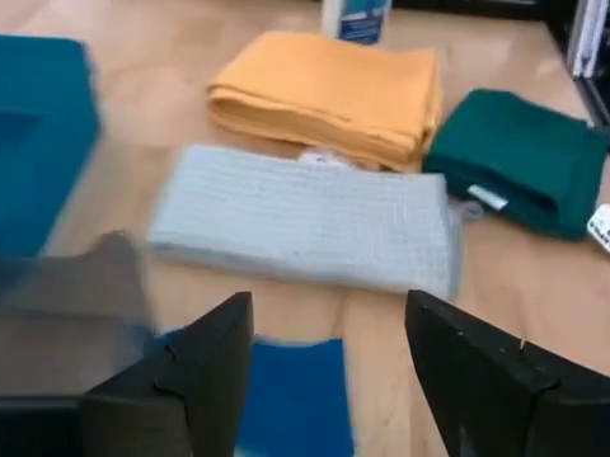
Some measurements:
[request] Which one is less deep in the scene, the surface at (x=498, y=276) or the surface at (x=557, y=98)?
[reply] The surface at (x=498, y=276) is in front.
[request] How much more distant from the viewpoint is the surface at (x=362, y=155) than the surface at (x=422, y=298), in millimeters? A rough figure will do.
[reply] It's 234 mm farther away.
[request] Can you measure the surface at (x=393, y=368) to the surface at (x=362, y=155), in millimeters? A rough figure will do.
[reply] It's about 166 mm.
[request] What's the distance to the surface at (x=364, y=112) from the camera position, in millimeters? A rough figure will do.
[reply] About 341 mm.
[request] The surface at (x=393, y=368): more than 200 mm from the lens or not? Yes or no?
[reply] yes
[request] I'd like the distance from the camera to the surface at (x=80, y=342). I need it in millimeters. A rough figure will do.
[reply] Depth: 237 mm.
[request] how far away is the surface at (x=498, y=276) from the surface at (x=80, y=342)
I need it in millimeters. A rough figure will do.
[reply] Looks like 276 mm.
